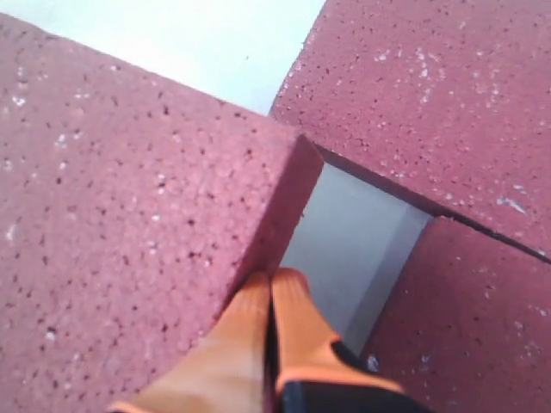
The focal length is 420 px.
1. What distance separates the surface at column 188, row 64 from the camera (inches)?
approx. 12.3 inches
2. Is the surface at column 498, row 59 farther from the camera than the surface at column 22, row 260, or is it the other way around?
the surface at column 498, row 59
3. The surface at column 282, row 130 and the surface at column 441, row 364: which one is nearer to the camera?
the surface at column 282, row 130
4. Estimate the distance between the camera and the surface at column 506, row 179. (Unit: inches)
approx. 8.3 inches
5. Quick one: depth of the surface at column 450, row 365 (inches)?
approx. 8.1 inches
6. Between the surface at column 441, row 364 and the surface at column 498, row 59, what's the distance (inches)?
approx. 6.2 inches
